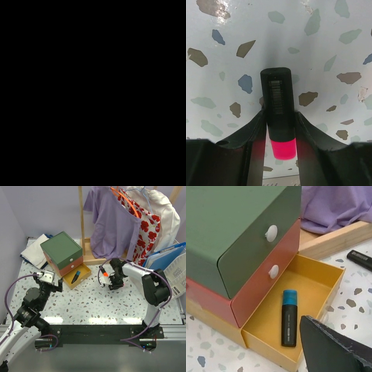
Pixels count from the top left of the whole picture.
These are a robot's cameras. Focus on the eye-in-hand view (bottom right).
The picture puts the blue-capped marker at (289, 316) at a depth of 408 millimetres.
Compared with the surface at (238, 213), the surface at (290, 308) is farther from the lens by 145 millimetres.
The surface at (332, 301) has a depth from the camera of 447 millimetres.
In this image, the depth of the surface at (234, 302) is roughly 286 millimetres.
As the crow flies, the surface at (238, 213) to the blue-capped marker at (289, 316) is 207 millimetres.
